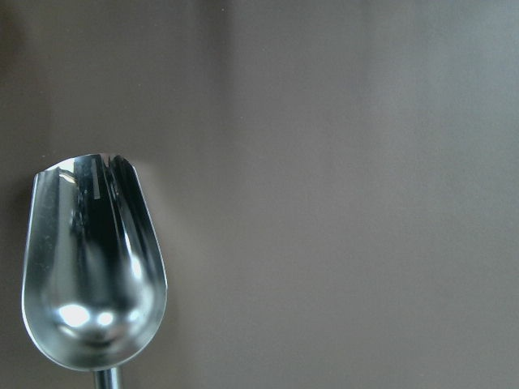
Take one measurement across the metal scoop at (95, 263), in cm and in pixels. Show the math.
Physical size ≈ 14.9 cm
Endpoints: (89, 371), (103, 154)
Size in the image = √((103 - 89)² + (371 - 154)²) = 217 px
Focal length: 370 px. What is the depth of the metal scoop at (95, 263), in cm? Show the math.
Depth = focal length · physical size / size in the image = 370 · 14.9 / 217 = 25.4 cm
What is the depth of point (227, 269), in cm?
29.5
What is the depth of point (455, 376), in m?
0.315
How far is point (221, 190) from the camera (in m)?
0.290
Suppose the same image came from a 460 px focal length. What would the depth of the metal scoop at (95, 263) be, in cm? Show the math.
Depth = focal length · physical size / size in the image = 460 · 14.9 / 217 = 31.6 cm
